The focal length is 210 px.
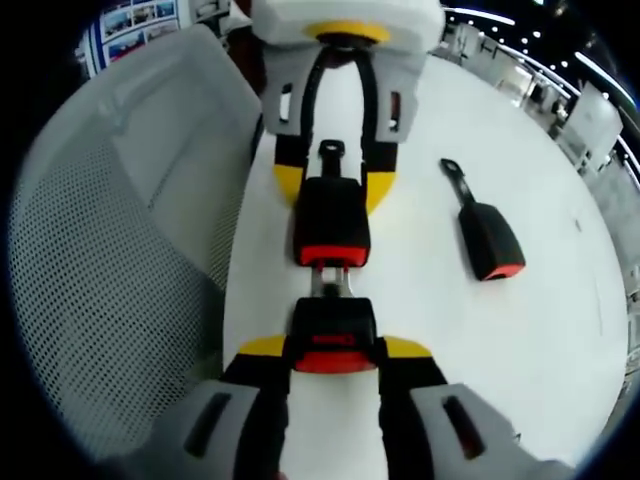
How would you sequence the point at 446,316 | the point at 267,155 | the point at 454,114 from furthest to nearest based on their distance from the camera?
1. the point at 454,114
2. the point at 267,155
3. the point at 446,316

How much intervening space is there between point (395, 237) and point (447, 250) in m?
0.05

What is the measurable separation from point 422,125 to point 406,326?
0.956 ft

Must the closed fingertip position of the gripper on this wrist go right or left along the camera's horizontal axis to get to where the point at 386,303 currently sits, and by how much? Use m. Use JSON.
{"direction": "right", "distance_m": 0.038}

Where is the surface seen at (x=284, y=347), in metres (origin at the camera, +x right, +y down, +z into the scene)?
(-0.020, 0.049, 0.091)

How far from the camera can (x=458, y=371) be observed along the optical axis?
0.11 m

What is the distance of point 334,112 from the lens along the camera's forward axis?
0.27 metres

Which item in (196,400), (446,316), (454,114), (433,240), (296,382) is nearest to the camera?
(196,400)

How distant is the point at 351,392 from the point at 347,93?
422mm

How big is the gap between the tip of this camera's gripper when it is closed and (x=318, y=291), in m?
0.04

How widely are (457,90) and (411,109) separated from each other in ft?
2.13

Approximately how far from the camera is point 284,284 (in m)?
0.15

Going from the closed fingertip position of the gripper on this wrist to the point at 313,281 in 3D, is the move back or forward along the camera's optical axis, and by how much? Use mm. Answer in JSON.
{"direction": "forward", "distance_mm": 20}

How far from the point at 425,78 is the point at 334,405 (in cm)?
77.0

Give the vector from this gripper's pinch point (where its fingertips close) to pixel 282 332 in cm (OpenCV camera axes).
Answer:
(-3.4, -0.3, 0.5)

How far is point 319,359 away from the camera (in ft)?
0.34

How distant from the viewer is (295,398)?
10.9 cm

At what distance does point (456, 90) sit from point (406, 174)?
57.3 cm

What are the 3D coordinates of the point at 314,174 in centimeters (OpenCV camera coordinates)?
(-1.2, -6.9, 19.8)

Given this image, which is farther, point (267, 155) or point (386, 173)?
point (267, 155)

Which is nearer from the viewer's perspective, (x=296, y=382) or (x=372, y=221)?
(x=296, y=382)

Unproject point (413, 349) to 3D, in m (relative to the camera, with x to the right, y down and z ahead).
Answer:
(0.041, 0.050, 0.085)

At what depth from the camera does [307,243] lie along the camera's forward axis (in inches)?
5.15

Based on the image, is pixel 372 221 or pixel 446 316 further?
pixel 372 221

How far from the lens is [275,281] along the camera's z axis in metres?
0.15

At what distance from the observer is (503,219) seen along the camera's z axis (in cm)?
14.9

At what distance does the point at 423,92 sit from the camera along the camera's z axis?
1.186ft
